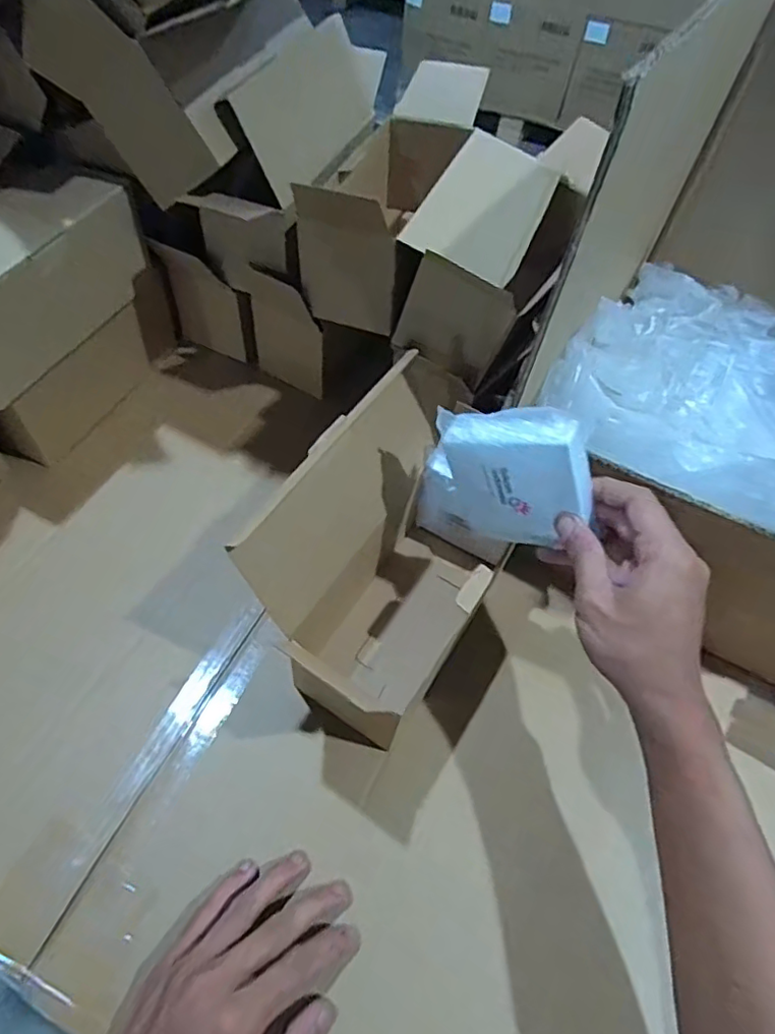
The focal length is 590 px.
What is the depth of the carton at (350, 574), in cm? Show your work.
Edge pixels: (467, 391), (284, 648)
Real size ≈ 23.5 cm
Apparent size = √((467 - 284)² + (648 - 391)²) = 315 px
Distance = focal length · real size / apparent size = 590 · 23.5 / 315 = 44.0 cm
